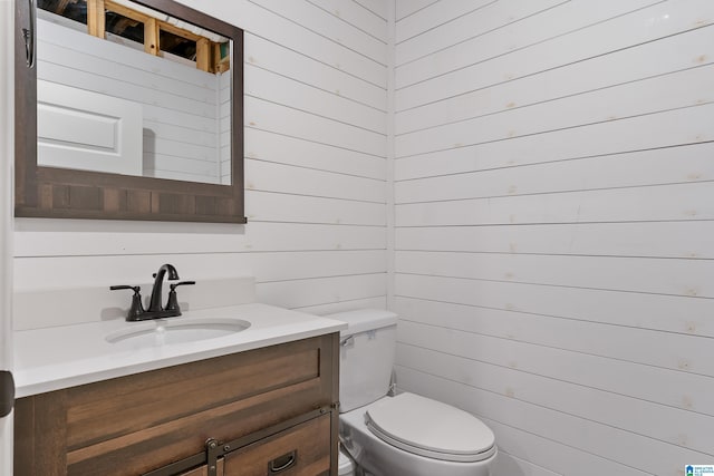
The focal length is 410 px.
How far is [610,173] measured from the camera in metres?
1.47

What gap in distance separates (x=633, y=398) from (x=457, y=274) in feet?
2.62

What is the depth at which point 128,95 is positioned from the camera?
132 cm

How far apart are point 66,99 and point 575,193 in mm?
1745

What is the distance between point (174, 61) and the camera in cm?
144

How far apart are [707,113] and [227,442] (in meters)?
1.71

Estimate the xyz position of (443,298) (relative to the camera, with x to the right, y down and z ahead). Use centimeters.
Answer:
(42, 29, 197)

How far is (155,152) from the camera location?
4.51ft

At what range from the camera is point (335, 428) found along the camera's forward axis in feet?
4.01

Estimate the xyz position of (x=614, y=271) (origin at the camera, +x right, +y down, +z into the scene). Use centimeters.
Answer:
(93, 12, 146)

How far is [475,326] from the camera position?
1.85m

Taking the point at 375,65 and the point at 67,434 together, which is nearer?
the point at 67,434

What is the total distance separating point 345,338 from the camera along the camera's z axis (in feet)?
5.41

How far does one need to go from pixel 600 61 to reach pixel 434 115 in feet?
2.40

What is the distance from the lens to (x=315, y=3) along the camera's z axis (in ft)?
6.05

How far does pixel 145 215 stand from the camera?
1.32m

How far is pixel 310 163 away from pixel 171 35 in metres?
0.71

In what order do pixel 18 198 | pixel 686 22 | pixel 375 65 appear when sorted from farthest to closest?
pixel 375 65 > pixel 686 22 > pixel 18 198

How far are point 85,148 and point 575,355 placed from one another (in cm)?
183

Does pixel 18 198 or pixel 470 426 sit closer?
pixel 18 198

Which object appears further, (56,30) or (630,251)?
(630,251)

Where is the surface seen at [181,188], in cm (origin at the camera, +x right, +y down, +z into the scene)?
(-61, -17, 141)

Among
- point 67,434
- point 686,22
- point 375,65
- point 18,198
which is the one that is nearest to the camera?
point 67,434
